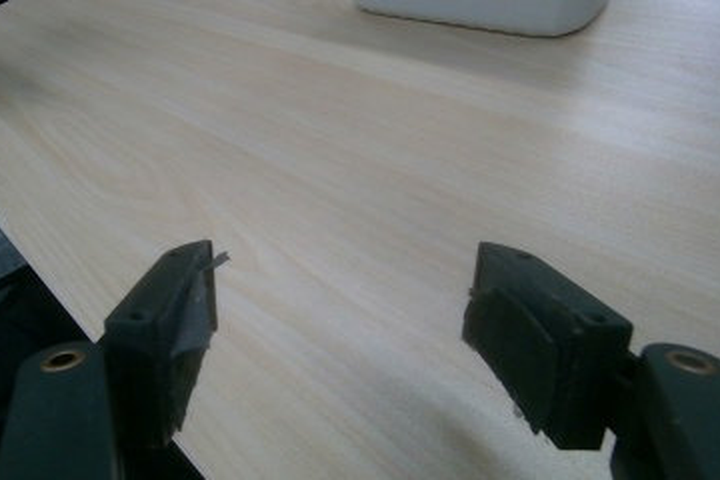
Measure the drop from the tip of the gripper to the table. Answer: 45 millimetres
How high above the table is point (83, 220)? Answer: 0 millimetres
